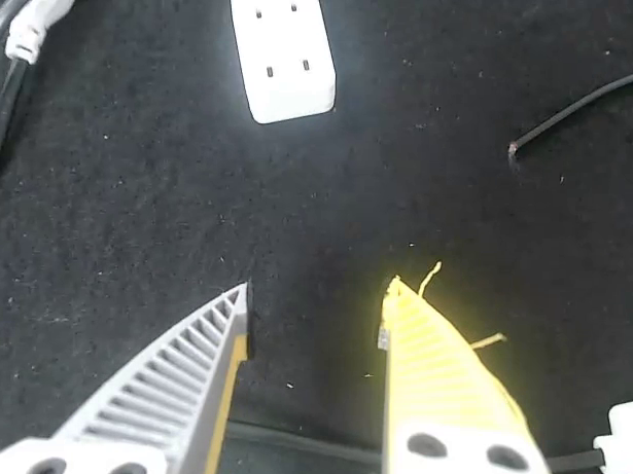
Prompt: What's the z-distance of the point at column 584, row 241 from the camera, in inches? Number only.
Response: 6.7

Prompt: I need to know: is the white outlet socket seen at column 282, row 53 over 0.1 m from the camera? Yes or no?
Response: Yes.

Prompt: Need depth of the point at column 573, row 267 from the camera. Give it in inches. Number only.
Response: 6.6

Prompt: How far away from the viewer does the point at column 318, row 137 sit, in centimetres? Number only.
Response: 16.9

